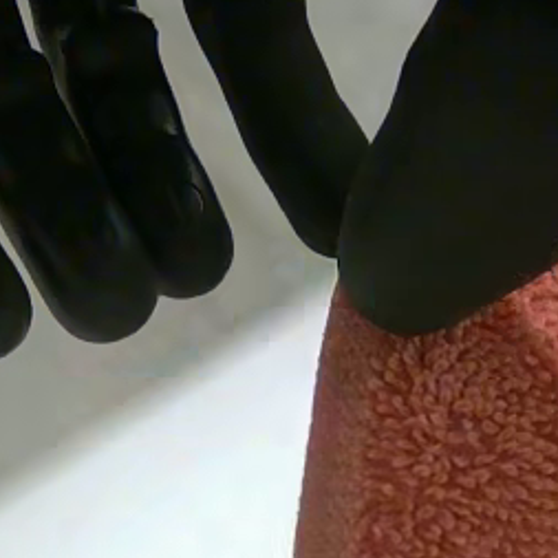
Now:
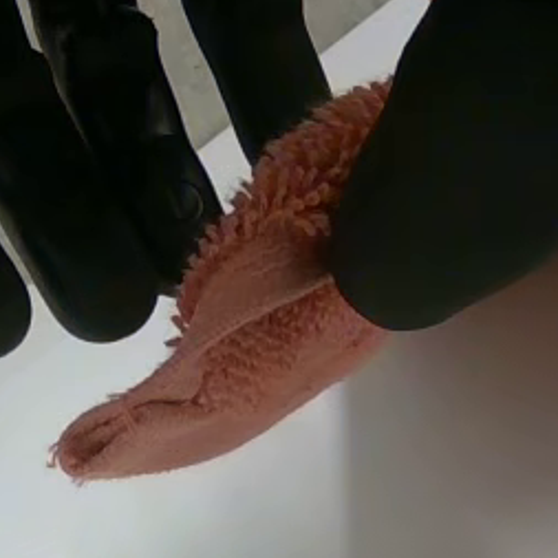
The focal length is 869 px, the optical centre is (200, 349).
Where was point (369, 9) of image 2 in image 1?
[218, 343]
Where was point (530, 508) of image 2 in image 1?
out of view
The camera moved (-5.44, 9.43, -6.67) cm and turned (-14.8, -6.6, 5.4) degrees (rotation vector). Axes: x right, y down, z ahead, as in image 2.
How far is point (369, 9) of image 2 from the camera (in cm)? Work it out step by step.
In image 1: (218, 343)
Lens distortion: small
Corrected for the turn = (218, 343) rotated by (14.8, 6.6, -5.4) degrees = (310, 105)
Disparity in y = 105 - 9 = 96 px
Pixels from centre = 105 - 349 = -244 px
Depth = (focal length × move down - pixels from centre × move ahead) / disparity = (869 × 9.43 - (-244) × (-6.67)) / 96 = (8194.67 - 1627.48) / 96 = 6567.19 / 96 = 68.4 cm
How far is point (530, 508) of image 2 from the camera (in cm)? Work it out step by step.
In image 1: out of view, so can't triangulate
Depth ≈ 20.6 cm
